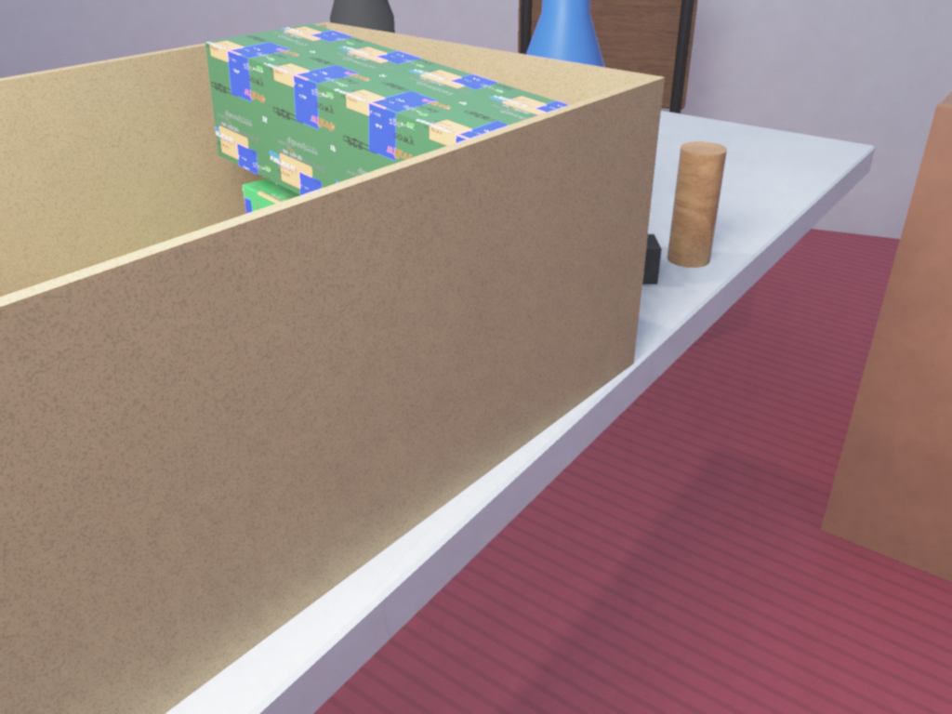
what depth is the cylinder at x=696, y=203 at
Answer in mm. Digits only.
605

So is pixel x=699, y=70 further from the camera than 1200 mm, would you say?
Yep

Which has the larger distance to the camera, pixel x=278, y=595 or pixel x=907, y=577?
pixel x=907, y=577

Compute the depth of pixel x=586, y=201 in camera coordinates. Answer in mm. Digits only.
407

Give the depth of pixel x=230, y=40 relative to the camera. Answer in mm. Digits only.
477

Report the depth value at pixel x=693, y=234. Answer in mm. Digits only.
617

Now find how far the cylinder at x=696, y=203 is from pixel x=907, y=577. Answer in mm. Digits only.
1100

the depth at pixel x=633, y=212 (mm)? Digits only.
448

